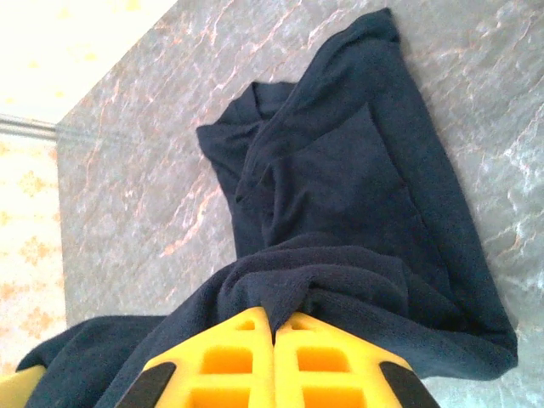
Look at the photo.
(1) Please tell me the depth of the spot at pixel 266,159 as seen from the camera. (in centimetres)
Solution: 28.8
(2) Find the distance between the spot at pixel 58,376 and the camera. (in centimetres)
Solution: 15.1
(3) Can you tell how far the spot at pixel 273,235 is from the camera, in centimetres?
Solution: 28.2
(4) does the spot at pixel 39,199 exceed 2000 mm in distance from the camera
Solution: no
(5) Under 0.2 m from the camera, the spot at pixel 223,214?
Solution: no
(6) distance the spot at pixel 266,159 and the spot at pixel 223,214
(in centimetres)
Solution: 9.6
